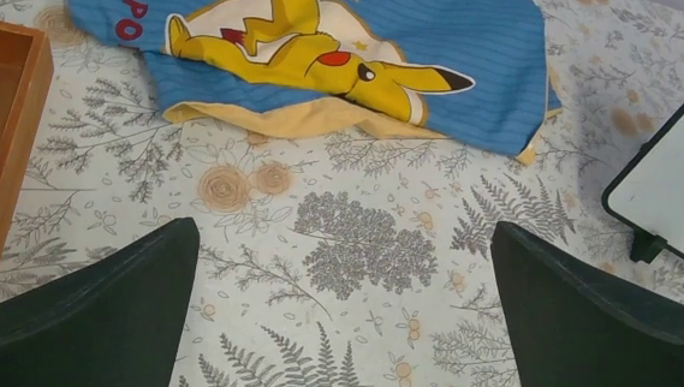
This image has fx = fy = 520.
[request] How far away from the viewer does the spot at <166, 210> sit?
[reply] Roughly 383 mm.
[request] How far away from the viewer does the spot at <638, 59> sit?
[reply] Roughly 684 mm.
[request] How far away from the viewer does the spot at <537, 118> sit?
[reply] Roughly 516 mm.
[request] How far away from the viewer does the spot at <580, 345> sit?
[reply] Roughly 95 mm.
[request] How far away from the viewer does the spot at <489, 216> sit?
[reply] Roughly 491 mm.
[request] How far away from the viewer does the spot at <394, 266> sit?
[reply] Roughly 435 mm.
